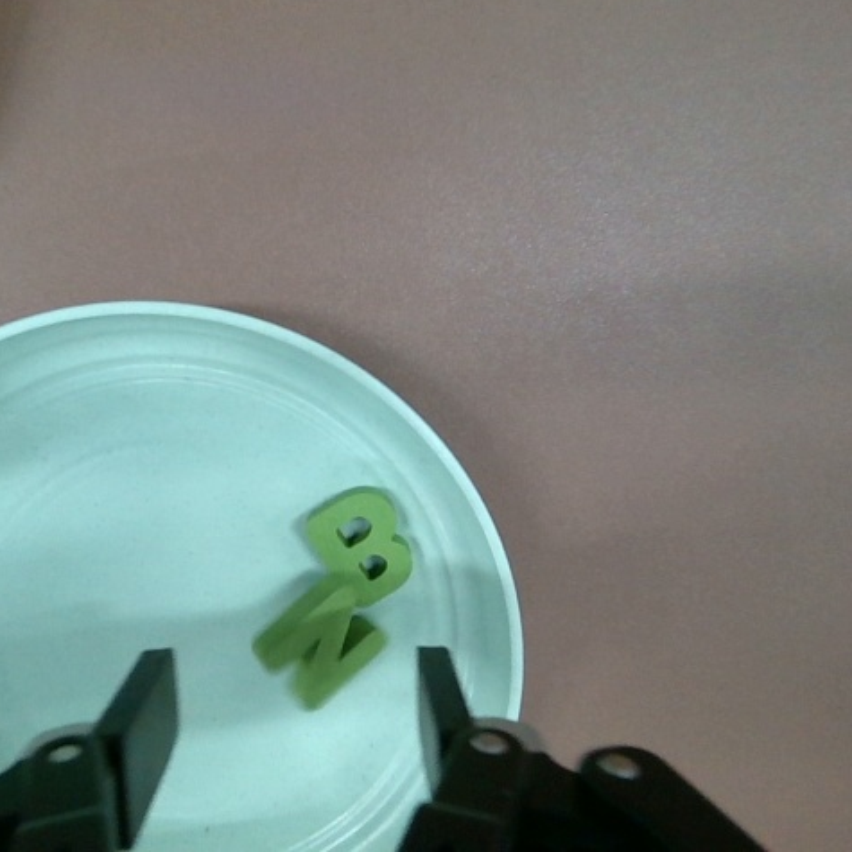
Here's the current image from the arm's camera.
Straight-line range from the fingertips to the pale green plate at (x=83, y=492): eight centimetres.
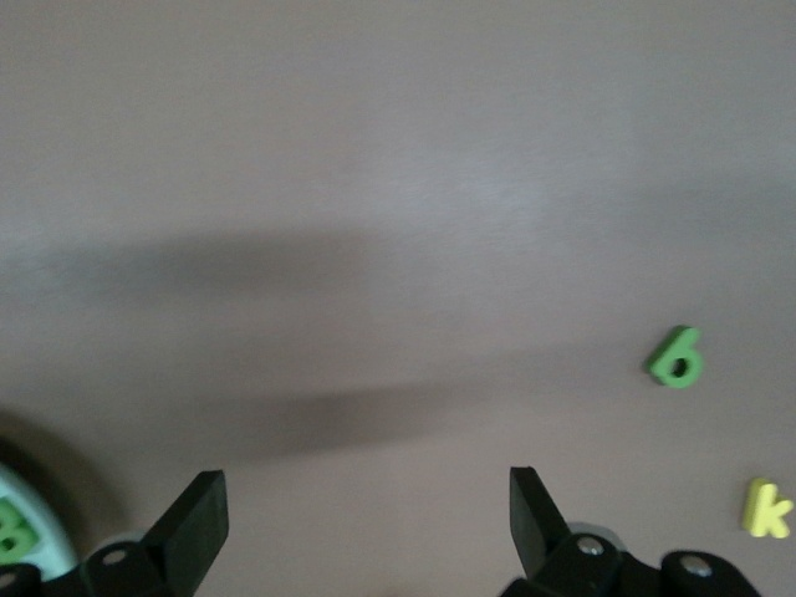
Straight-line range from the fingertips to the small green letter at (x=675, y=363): twenty centimetres.
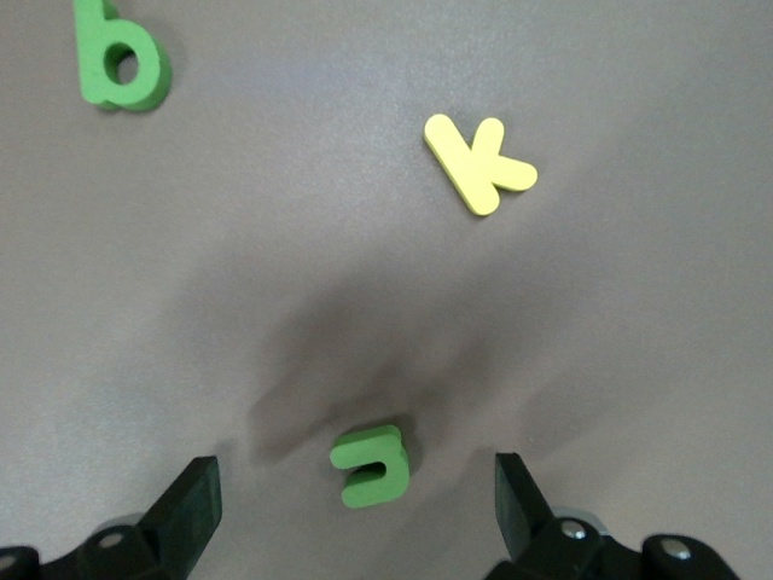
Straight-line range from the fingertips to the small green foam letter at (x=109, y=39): fifteen centimetres.
